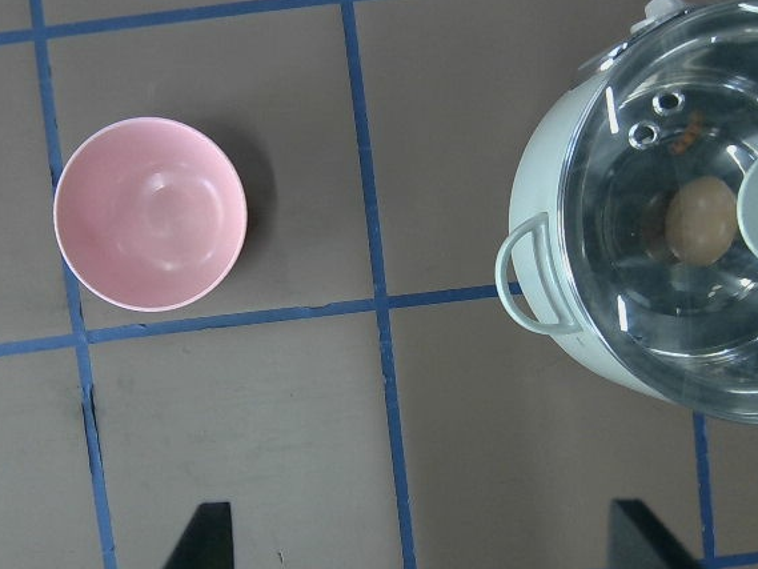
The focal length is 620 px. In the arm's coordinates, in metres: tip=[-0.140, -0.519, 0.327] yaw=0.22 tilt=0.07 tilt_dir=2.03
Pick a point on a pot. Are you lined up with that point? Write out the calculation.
Pot: pixel (648, 245)
Spot straight below the gripper: (391, 351)
Error right in the picture: about 0.167 m
Error up in the picture: about 0.078 m
Picture right, in the arm's axes = (cos(yaw), sin(yaw)) = (cos(0.22), sin(0.22)) = (0.976, 0.218)
Picture up, in the arm's axes = (-sin(yaw), cos(yaw)) = (-0.218, 0.976)
Move = error right * picture right + error up * picture up = 0.167 * (0.976, 0.218) + 0.078 * (-0.218, 0.976) = (0.146, 0.113) m
Goal = tip + move = (-0.140, -0.519) + (0.146, 0.113) = (0.006, -0.406) m
Length of the move = sqrt(0.146^2 + 0.113^2) = 0.185 m
Lined up (within 0.02 m)? 0.185 >= 0.02, so no
